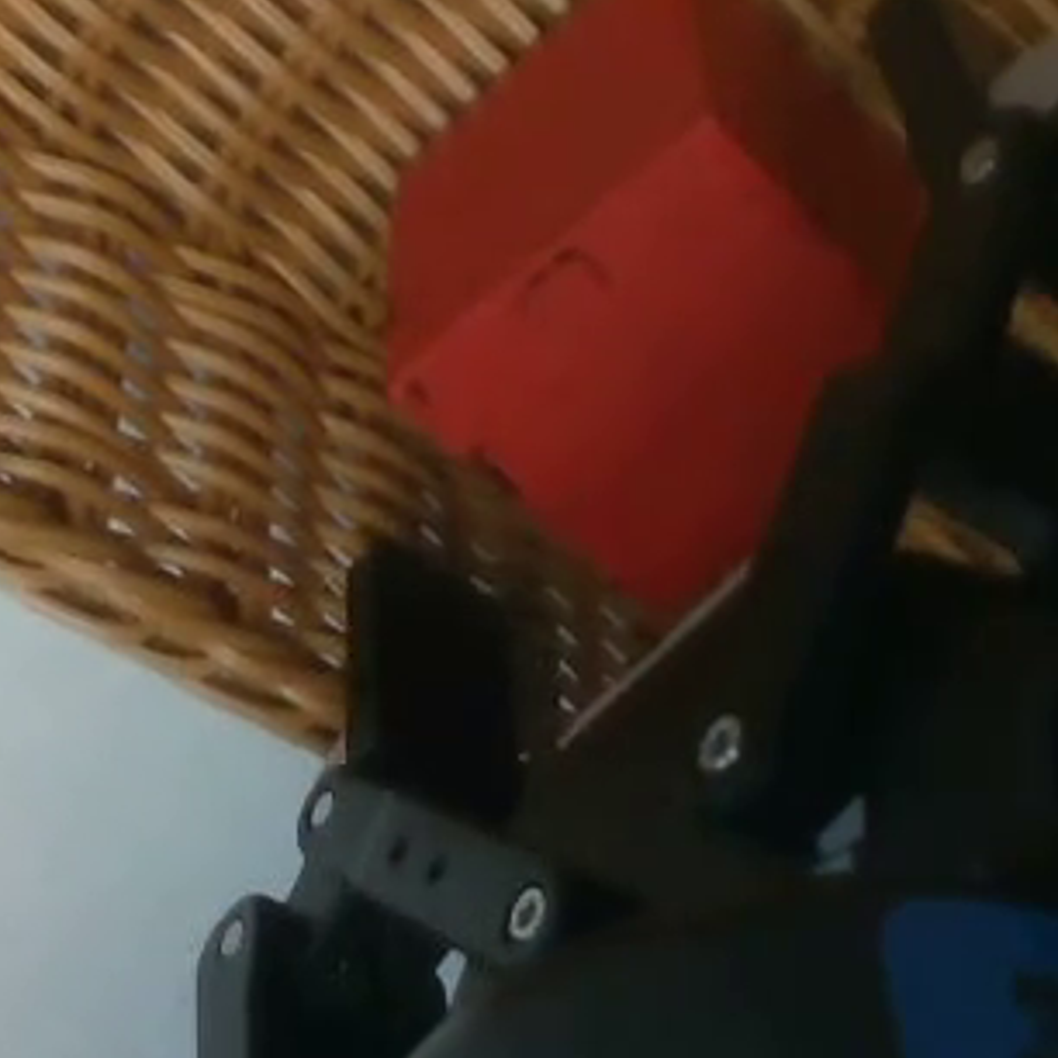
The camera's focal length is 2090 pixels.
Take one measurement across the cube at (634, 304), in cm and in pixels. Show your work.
Physical size ≈ 6.3 cm
Opposite edges: (490, 461), (836, 84)
Apparent size = √((836 − 490)² + (461 − 84)²) = 512 px
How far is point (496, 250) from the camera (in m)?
0.24
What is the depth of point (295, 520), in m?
0.28
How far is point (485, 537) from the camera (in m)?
0.30
